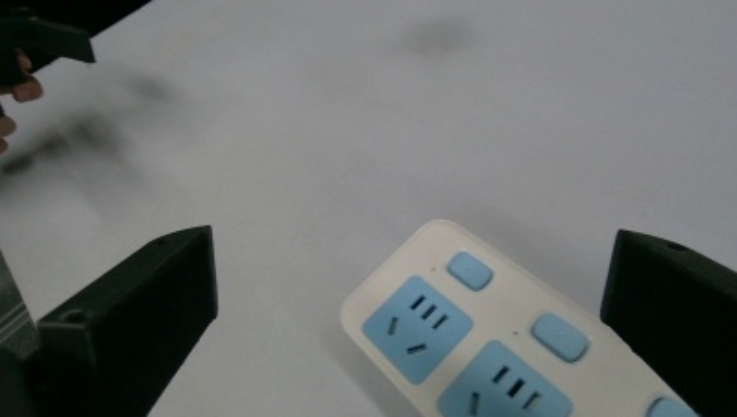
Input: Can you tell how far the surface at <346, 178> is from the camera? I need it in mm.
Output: Looks like 258 millimeters.
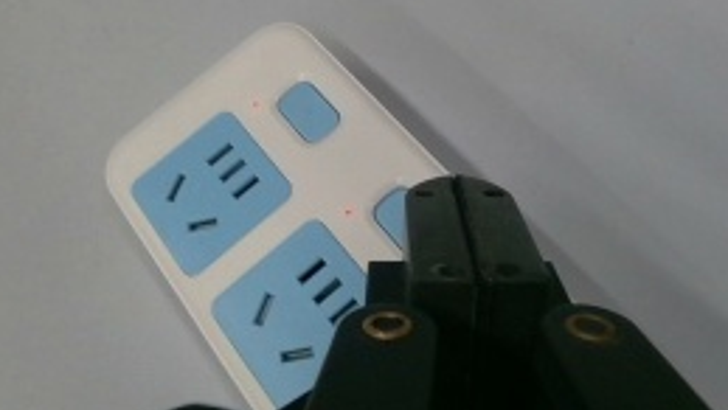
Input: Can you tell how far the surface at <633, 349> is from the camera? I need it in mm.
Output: Looks like 65 millimeters.
